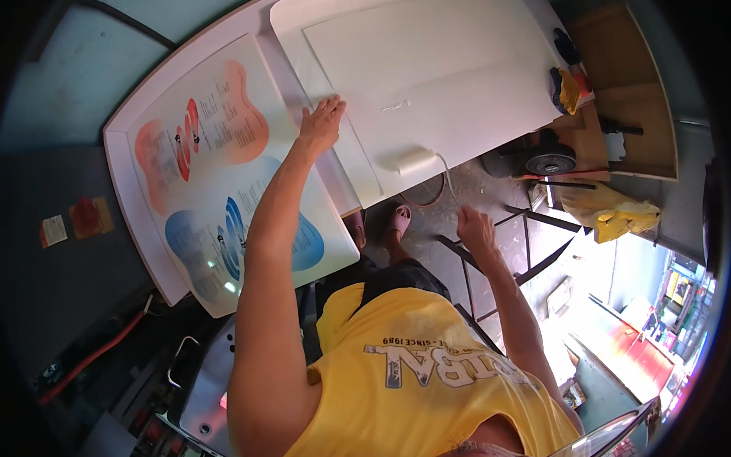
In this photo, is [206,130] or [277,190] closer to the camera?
[277,190]

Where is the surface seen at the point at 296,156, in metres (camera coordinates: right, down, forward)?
(-0.125, -0.130, 0.411)

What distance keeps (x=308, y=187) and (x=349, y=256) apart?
0.668 feet

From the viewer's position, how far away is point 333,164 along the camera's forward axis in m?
0.57

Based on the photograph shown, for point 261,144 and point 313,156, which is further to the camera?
point 261,144

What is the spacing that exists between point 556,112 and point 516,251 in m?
1.26

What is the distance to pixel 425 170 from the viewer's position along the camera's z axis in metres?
0.58

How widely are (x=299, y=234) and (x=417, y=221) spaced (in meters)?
0.98

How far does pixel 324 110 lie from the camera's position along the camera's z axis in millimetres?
480

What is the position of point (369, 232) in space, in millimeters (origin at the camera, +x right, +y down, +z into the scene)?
(22, 27, 1477)

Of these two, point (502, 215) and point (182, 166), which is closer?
point (182, 166)

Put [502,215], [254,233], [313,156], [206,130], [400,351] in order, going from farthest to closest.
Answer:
[502,215], [206,130], [313,156], [254,233], [400,351]

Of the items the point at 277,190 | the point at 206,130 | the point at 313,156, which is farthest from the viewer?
the point at 206,130

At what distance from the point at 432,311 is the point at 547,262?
2.507 ft

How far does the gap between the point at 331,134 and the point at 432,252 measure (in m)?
1.20

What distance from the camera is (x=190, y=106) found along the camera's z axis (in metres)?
0.45

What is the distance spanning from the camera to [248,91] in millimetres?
465

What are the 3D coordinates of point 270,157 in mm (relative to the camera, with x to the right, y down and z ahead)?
(-224, -167, 520)

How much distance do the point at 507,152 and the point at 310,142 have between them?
56.04 inches

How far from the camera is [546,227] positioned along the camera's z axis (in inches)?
63.34

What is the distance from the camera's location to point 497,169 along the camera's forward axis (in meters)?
1.39

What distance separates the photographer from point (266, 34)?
440 mm

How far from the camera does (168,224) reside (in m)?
0.52
